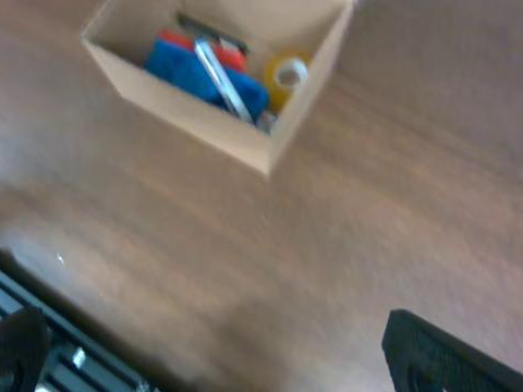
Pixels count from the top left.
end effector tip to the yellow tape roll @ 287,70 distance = 338 mm.
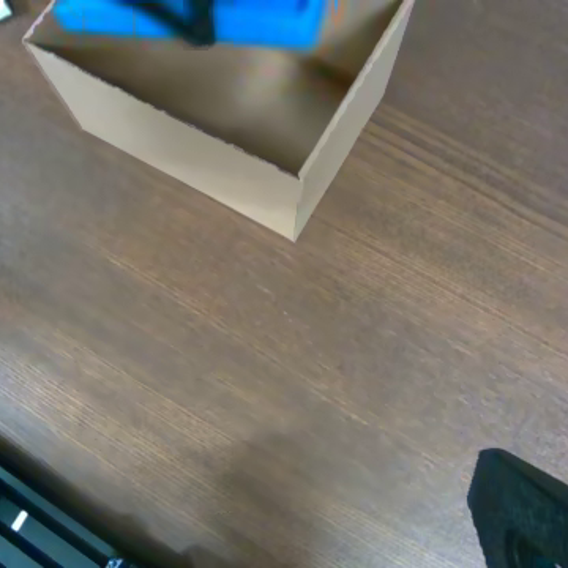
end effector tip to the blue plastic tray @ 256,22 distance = 216 mm.
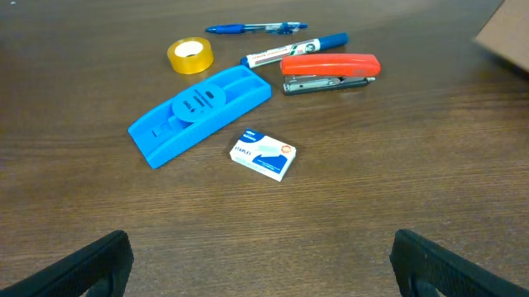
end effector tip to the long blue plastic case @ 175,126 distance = 191 mm.
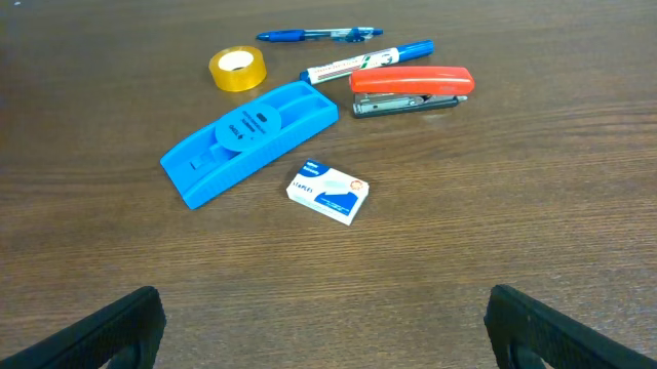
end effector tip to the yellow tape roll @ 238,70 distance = 283 mm.
